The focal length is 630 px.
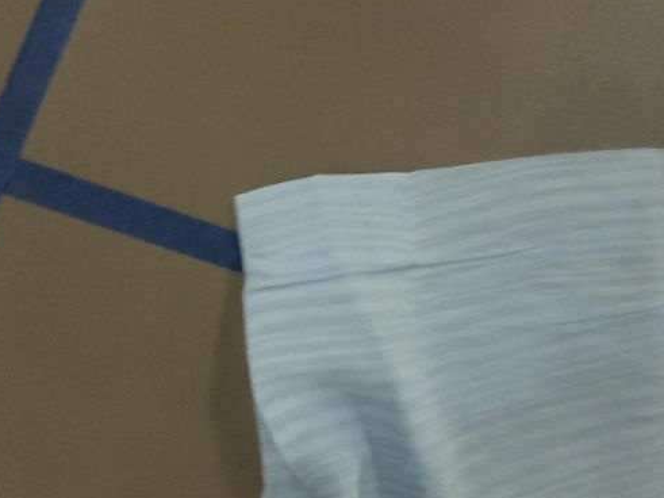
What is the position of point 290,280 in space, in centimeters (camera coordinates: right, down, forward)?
(-1.2, 0.9, 17.7)

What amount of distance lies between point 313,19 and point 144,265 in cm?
8.6

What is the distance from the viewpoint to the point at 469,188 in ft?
0.62

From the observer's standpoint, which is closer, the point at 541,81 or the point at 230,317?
the point at 230,317

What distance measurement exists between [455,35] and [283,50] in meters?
0.05

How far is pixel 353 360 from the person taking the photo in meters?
0.18

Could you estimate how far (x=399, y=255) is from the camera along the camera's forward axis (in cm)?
18.4

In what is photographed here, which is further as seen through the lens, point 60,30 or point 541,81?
point 541,81

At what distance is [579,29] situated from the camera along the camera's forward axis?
20.2 centimetres

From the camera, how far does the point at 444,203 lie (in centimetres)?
18.7

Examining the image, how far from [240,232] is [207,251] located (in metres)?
0.01

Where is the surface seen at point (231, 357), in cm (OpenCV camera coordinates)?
(-2.7, 3.0, 17.3)

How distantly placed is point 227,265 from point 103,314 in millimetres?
35

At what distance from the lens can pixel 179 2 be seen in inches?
6.87

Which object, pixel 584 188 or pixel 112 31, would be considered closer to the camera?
pixel 112 31

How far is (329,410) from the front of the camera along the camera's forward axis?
6.89 inches

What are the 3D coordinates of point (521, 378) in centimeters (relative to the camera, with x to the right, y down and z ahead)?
(5.6, 3.8, 18.9)

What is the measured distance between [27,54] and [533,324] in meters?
0.16

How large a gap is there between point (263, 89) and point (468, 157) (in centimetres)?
6.4

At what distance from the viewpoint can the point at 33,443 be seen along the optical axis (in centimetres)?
16.0

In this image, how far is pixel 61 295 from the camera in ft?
0.54
